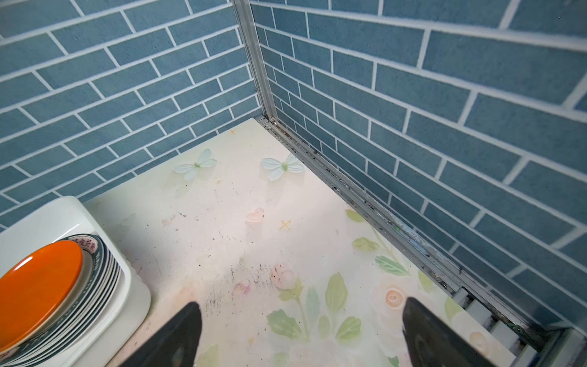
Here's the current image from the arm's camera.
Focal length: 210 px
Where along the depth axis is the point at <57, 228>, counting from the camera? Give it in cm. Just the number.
43.2

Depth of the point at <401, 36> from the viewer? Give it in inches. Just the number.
9.6

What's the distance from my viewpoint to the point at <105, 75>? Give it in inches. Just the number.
17.5

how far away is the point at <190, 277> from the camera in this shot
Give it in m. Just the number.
0.354

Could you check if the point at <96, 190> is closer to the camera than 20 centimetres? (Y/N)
N

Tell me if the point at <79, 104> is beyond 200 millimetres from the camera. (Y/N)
Y

